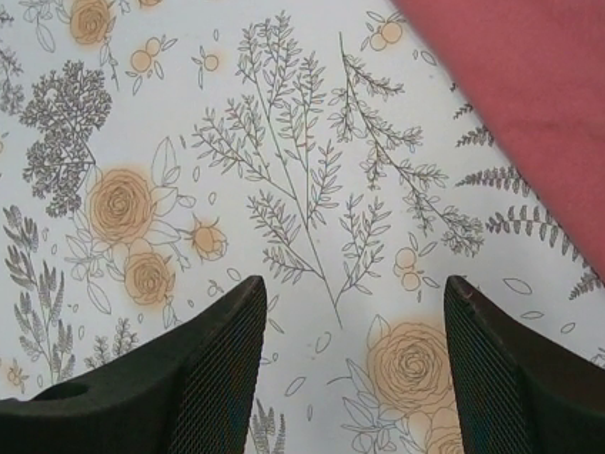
The spot at pixel (x=160, y=23) appears at a camera distance of twelve inches.
The vector from the spot at pixel (x=160, y=23) to the spot at pixel (x=59, y=290) has a length of six inches.
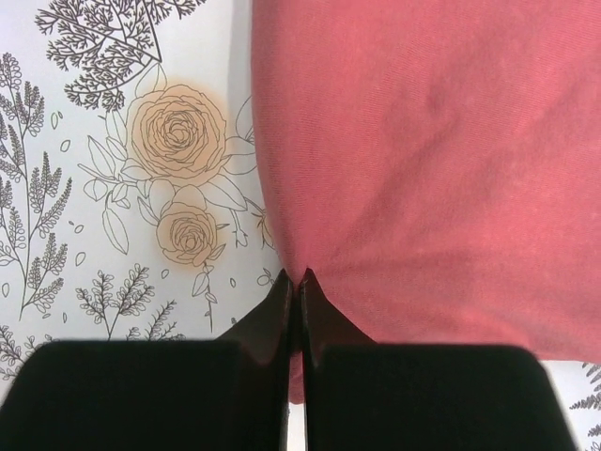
The spot at pixel (x=467, y=201) appears at a camera distance of six inches.
The vector from the spot at pixel (x=15, y=147) to the spot at pixel (x=86, y=18) has a length of two inches.
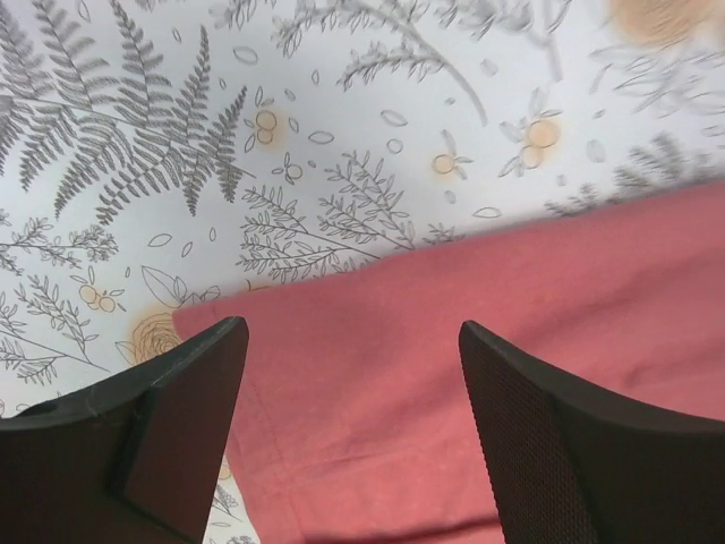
The spot at pixel (x=18, y=132) appears at a camera distance of eight inches.
The vector from the spot at pixel (x=480, y=197) to the spot at pixel (x=100, y=462) has a length of seven inches.
